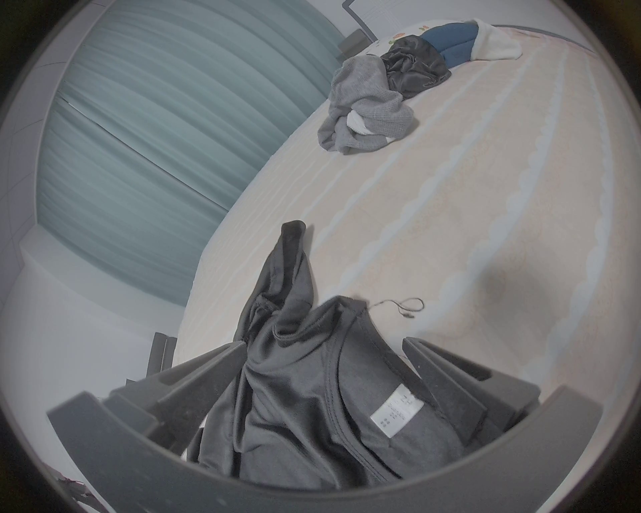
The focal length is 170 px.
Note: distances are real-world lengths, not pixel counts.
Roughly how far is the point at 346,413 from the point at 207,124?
5.157ft

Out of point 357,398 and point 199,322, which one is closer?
point 357,398

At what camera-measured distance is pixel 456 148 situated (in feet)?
0.437

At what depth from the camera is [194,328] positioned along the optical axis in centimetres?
49.8

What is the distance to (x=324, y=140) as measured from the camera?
330mm

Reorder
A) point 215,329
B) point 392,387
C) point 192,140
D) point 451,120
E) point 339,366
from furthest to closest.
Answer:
1. point 192,140
2. point 215,329
3. point 451,120
4. point 339,366
5. point 392,387

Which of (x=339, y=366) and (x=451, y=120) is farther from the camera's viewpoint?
(x=451, y=120)

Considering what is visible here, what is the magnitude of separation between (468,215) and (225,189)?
5.081 feet

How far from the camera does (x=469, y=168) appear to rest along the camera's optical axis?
0.117m

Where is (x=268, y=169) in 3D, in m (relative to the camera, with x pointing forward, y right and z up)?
(0.783, -0.254, 0.436)

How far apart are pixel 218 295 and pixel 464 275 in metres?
0.500

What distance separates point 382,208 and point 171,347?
2554 millimetres

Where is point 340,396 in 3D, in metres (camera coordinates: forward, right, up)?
(0.111, 0.016, -0.108)

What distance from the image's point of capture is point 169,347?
150.8cm

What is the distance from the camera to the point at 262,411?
149mm

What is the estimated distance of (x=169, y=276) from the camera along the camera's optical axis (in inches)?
63.05

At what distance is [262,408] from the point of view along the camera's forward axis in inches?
5.94

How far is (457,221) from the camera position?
0.113 m

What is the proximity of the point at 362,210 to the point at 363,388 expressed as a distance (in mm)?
173

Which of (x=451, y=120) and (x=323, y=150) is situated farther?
(x=323, y=150)

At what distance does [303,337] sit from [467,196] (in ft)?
0.620

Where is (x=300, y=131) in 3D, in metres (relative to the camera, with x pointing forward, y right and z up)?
(0.761, -0.098, 0.643)

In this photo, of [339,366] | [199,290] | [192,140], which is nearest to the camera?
[339,366]
